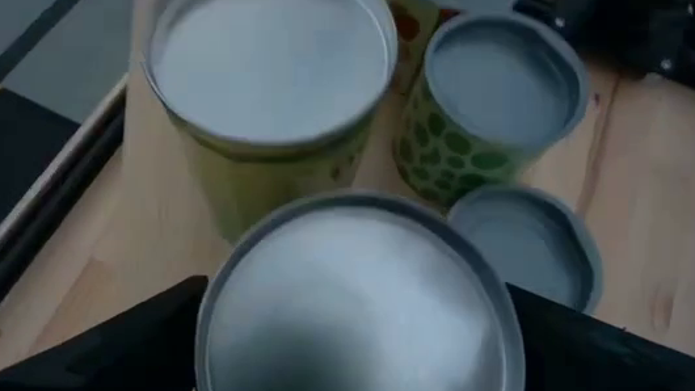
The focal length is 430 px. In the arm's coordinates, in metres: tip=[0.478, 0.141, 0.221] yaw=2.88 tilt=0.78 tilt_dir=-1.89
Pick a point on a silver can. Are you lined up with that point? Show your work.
Silver can: pixel (361, 336)
Spot straight below the gripper: (355, 302)
Error right in the picture ≈ -0.001 m
Error up in the picture ≈ -0.012 m
Picture right, in the arm's axes = (cos(yaw), sin(yaw)) = (cos(2.88), sin(2.88)) = (-0.966, 0.259)
Picture up, in the arm's axes = (-sin(yaw), cos(yaw)) = (-0.259, -0.966)
Move = error right * picture right + error up * picture up = -0.001 * (-0.966, 0.259) + (-0.012) * (-0.259, -0.966) = (0.004, 0.011) m
Goal = tip + move = (0.478, 0.141) + (0.004, 0.011) = (0.482, 0.152) m
Distance to move = sqrt(0.004^2 + 0.011^2) = 0.012 m
Lined up (within 0.02 m)? 0.012 < 0.02, so yes
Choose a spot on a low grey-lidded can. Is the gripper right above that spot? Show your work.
Low grey-lidded can: pixel (527, 244)
Spot straight below the gripper: (355, 302)
Error right in the picture ≈ 0.080 m
Error up in the picture ≈ 0.038 m
Picture right, in the arm's axes = (cos(yaw), sin(yaw)) = (cos(2.88), sin(2.88)) = (-0.966, 0.259)
Picture up, in the arm's axes = (-sin(yaw), cos(yaw)) = (-0.259, -0.966)
Move = error right * picture right + error up * picture up = 0.080 * (-0.966, 0.259) + 0.038 * (-0.259, -0.966) = (-0.087, -0.016) m
Goal = tip + move = (0.478, 0.141) + (-0.087, -0.016) = (0.391, 0.125) m
Distance to move = sqrt((-0.087)^2 + (-0.016)^2) = 0.088 m
Lined up (within 0.02 m)? 0.088 >= 0.02, so no
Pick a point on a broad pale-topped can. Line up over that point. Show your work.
Broad pale-topped can: pixel (272, 68)
Spot straight below the gripper: (355, 302)
Error right in the picture ≈ -0.023 m
Error up in the picture ≈ 0.057 m
Picture right, in the arm's axes = (cos(yaw), sin(yaw)) = (cos(2.88), sin(2.88)) = (-0.966, 0.259)
Picture up, in the arm's axes = (-sin(yaw), cos(yaw)) = (-0.259, -0.966)
Move = error right * picture right + error up * picture up = -0.023 * (-0.966, 0.259) + 0.057 * (-0.259, -0.966) = (0.007, -0.061) m
Goal = tip + move = (0.478, 0.141) + (0.007, -0.061) = (0.485, 0.080) m
Distance to move = sqrt(0.007^2 + (-0.061)^2) = 0.061 m
Lined up already (within 0.02 m)? 0.061 >= 0.02, so no
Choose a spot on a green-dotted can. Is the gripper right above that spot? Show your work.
Green-dotted can: pixel (491, 113)
Spot straight below the gripper: (355, 302)
Error right in the picture ≈ 0.059 m
Error up in the picture ≈ 0.079 m
Picture right, in the arm's axes = (cos(yaw), sin(yaw)) = (cos(2.88), sin(2.88)) = (-0.966, 0.259)
Picture up, in the arm's axes = (-sin(yaw), cos(yaw)) = (-0.259, -0.966)
Move = error right * picture right + error up * picture up = 0.059 * (-0.966, 0.259) + 0.079 * (-0.259, -0.966) = (-0.077, -0.061) m
Goal = tip + move = (0.478, 0.141) + (-0.077, -0.061) = (0.401, 0.080) m
Distance to move = sqrt((-0.077)^2 + (-0.061)^2) = 0.098 m
Lined up (within 0.02 m)? 0.098 >= 0.02, so no
